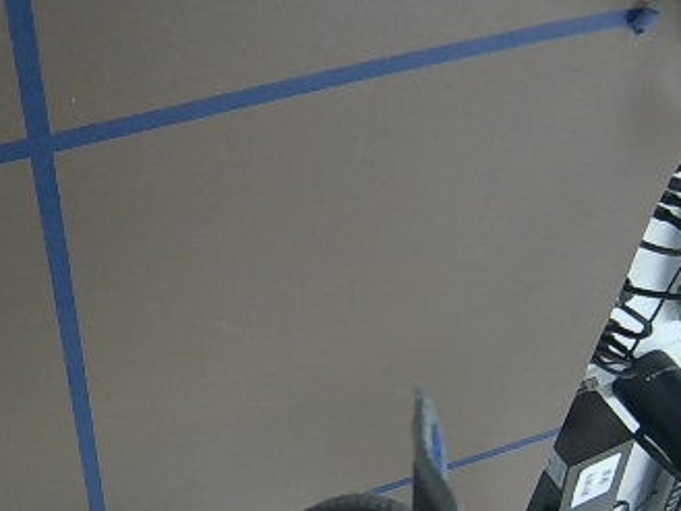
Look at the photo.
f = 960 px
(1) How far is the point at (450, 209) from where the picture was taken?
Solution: 577 mm, roughly.
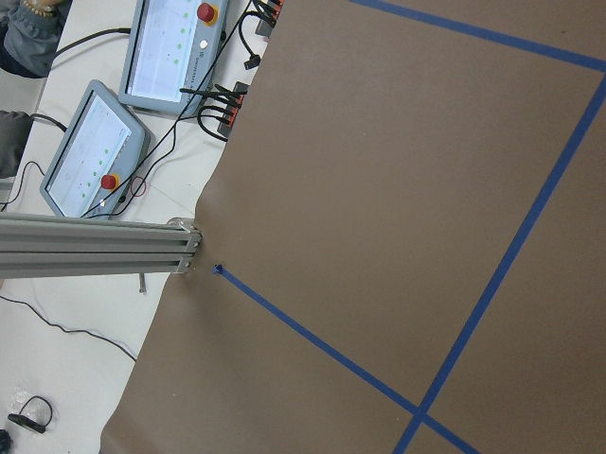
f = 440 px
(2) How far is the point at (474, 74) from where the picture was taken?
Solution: 468 mm, roughly.
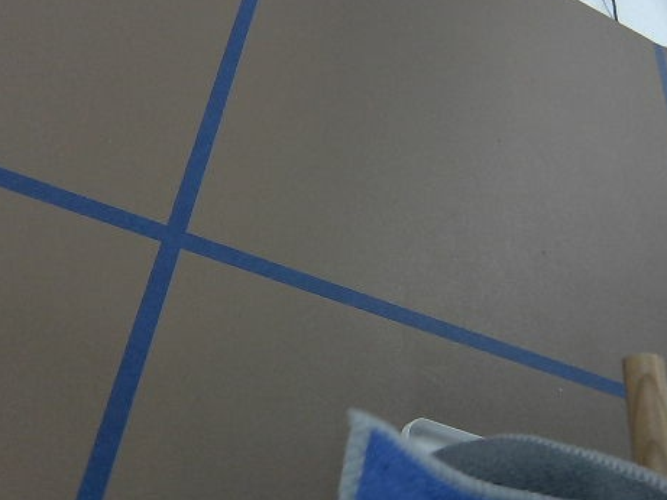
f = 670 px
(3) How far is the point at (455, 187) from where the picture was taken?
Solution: 448 mm, roughly.
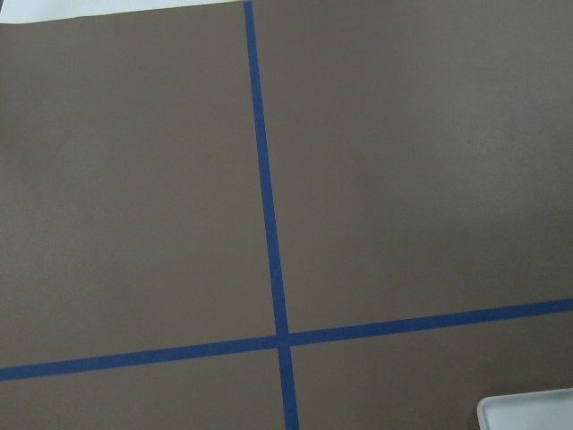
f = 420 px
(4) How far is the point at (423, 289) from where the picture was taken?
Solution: 356 mm, roughly.
